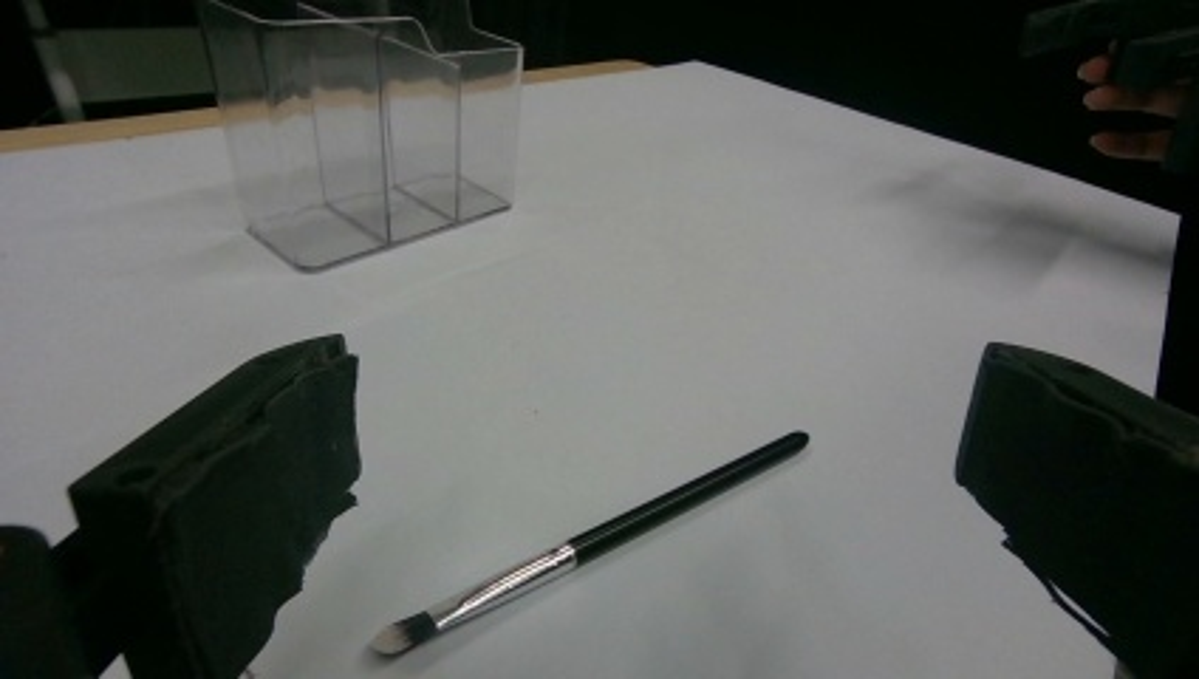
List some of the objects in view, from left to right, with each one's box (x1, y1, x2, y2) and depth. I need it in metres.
1. clear plastic organizer: [198, 0, 523, 272], 0.254 m
2. black makeup brush: [370, 433, 809, 656], 0.143 m

